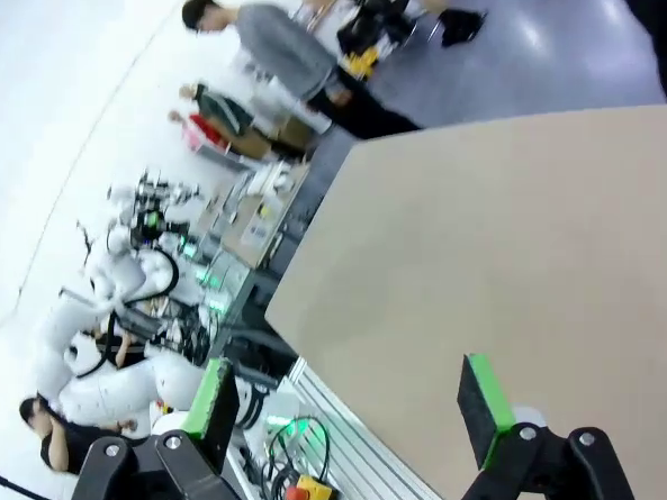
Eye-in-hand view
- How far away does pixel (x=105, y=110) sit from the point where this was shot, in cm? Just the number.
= 336.1
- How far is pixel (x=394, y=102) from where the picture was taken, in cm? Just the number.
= 342.1
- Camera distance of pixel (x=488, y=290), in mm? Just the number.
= 556
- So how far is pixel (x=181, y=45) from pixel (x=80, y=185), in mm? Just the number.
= 1713
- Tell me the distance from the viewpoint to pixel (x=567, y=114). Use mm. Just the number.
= 564
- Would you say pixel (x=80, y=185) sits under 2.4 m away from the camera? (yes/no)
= No.
